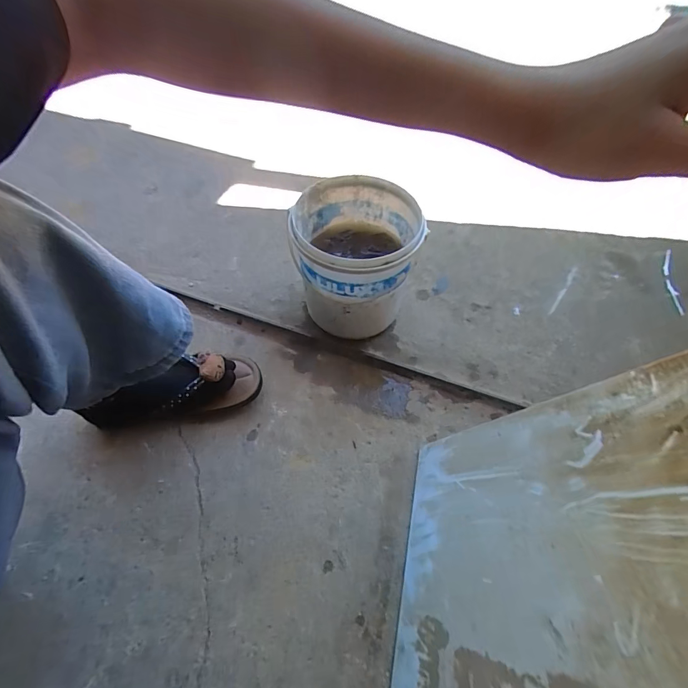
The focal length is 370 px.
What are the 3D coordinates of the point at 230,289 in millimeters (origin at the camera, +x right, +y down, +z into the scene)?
(-211, -102, 677)

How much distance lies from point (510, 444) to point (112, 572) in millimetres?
482

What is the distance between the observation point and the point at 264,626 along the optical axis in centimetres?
41.0

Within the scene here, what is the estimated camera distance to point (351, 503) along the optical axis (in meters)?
0.48

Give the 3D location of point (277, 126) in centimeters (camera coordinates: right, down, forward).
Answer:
(-14.1, -45.8, 76.8)

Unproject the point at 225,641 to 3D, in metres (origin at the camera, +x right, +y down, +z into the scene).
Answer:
(-0.131, 0.328, 0.403)

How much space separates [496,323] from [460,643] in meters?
0.48

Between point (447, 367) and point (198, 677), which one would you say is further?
point (447, 367)

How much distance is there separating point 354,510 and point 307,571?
0.09m

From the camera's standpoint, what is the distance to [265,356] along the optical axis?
23.69 inches

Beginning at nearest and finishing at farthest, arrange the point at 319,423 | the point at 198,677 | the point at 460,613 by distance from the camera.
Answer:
the point at 460,613
the point at 198,677
the point at 319,423

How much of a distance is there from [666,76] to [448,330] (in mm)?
506

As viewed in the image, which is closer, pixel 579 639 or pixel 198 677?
pixel 579 639

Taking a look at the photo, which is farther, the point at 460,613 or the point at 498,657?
the point at 460,613

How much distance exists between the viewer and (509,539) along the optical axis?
1.044ft

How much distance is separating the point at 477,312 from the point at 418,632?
0.49 metres

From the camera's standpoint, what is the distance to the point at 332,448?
20.38 inches

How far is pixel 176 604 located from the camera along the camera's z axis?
422 millimetres

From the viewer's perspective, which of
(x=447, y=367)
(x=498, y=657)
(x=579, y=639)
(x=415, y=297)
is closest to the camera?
(x=579, y=639)

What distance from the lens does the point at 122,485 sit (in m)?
0.49

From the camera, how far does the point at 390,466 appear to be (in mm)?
506

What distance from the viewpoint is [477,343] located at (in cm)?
62.6

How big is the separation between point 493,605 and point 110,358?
1.376 ft
